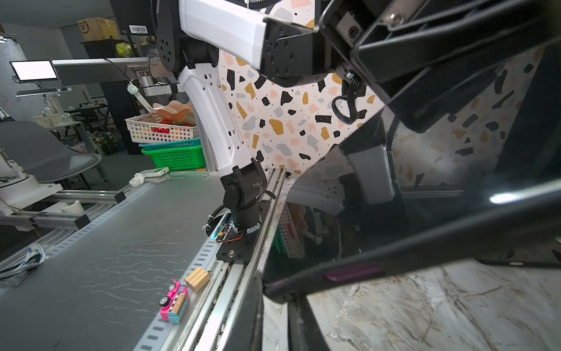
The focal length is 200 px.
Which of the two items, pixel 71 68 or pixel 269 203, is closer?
pixel 269 203

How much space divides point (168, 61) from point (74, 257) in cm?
44.7

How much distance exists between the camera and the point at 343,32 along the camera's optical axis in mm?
117

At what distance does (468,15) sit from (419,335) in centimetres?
34.1

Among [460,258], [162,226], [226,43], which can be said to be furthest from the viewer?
[162,226]

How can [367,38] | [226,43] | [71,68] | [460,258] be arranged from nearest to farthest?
[460,258]
[367,38]
[226,43]
[71,68]

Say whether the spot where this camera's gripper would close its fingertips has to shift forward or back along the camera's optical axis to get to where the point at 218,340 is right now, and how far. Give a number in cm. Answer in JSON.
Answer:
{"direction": "forward", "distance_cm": 18.5}

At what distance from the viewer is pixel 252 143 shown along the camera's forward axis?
2.380ft

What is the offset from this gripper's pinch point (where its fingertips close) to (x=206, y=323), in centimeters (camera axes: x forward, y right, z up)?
(20.8, -10.7, -16.6)

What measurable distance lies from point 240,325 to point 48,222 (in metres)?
0.785

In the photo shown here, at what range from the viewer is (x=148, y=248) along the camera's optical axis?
438 millimetres

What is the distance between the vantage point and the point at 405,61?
87mm

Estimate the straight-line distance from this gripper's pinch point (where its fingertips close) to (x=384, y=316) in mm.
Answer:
284

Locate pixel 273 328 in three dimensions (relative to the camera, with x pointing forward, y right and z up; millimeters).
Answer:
(63, -1, -47)

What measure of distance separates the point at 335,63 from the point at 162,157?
76.3 cm

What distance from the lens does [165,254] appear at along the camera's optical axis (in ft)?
1.364

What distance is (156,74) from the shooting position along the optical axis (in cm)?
70.6

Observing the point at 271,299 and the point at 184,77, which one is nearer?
the point at 271,299

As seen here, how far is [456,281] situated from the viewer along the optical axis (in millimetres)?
318

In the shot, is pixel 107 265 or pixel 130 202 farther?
pixel 130 202

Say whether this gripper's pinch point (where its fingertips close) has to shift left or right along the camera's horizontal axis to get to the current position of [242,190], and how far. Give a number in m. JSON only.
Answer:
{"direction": "left", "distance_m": 0.064}

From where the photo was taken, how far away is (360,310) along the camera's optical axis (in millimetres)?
293

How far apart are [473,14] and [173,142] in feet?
2.693

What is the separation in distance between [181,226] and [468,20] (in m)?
0.551

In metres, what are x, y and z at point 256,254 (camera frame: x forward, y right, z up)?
(0.399, -0.040, -0.154)

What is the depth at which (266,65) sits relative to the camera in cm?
23.2

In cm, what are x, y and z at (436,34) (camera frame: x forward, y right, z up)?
(7.0, 5.7, 4.6)
